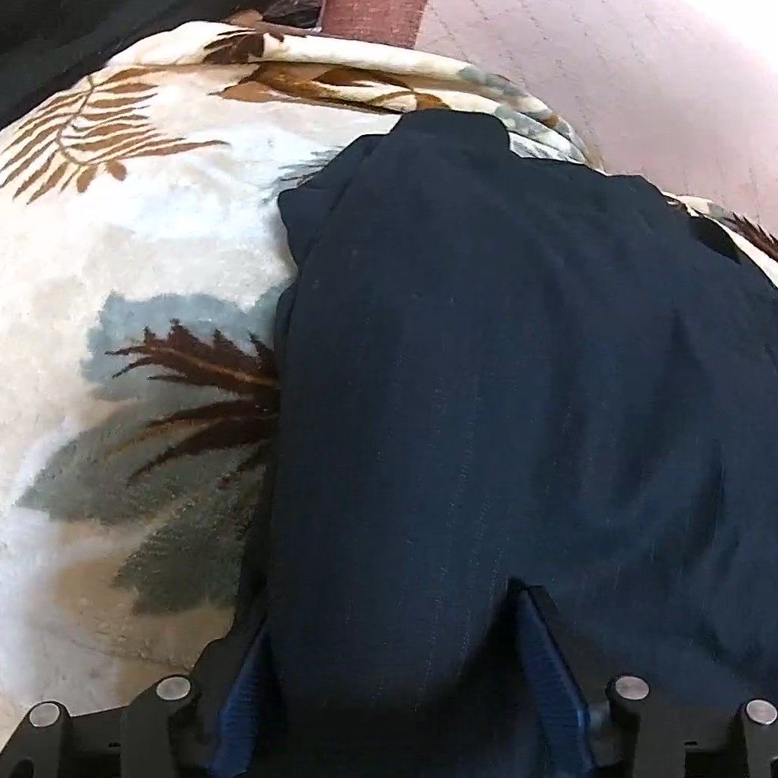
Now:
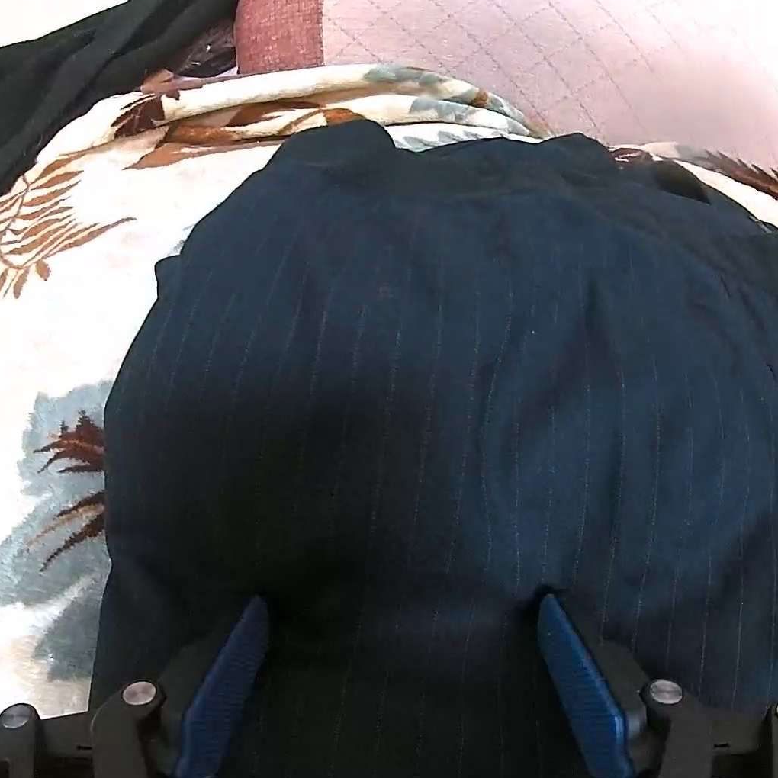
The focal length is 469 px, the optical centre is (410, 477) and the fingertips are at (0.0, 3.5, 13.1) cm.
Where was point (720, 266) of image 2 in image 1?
[751, 319]
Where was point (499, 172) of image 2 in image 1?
[597, 197]
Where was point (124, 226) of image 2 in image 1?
[216, 148]
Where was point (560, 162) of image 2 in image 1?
[634, 200]
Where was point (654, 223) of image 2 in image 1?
[706, 271]
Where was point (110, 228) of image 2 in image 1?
[199, 146]
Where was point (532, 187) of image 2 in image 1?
[624, 217]
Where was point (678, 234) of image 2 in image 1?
[722, 285]
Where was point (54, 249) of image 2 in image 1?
[130, 153]
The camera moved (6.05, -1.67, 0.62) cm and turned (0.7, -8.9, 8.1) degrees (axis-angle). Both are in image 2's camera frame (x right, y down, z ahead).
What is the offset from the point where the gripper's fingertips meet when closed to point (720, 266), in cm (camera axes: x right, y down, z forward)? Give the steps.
Match in image 1: (751, 319)
Lens distortion: too large to triangulate
Estimated depth: about 15.0 cm
Right of the camera: about 13.0 cm
Down from the camera: about -8.9 cm
Offset = (right, down, depth) - fingertips = (13.0, -8.9, 15.0) - (0.0, 3.5, 13.1) = (13.0, -12.4, 1.9) cm
Between the fingers? no
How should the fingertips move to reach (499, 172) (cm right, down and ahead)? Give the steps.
Match in image 1: (597, 197)
Lens distortion: too large to triangulate
Estimated depth: about 16.0 cm
Right of the camera: about 3.6 cm
Down from the camera: about -12.5 cm
Offset = (right, down, depth) - fingertips = (3.6, -12.5, 16.0) - (0.0, 3.5, 13.1) = (3.6, -16.0, 2.9) cm
Between the fingers? no
